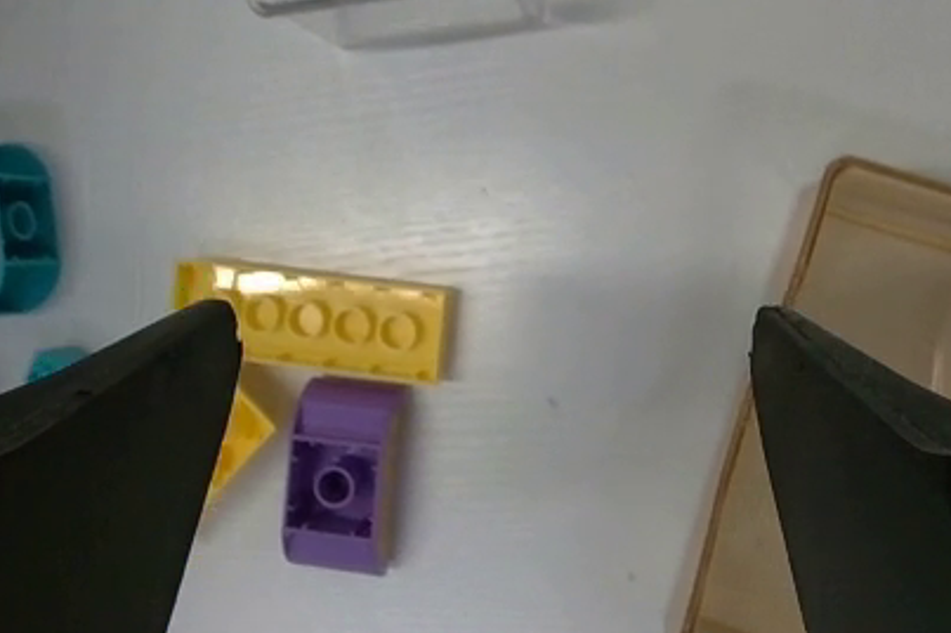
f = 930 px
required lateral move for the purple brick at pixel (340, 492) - Left.
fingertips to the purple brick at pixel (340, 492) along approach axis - 4.2 cm.
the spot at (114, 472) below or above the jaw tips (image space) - Below.
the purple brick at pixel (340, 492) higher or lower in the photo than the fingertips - Lower.
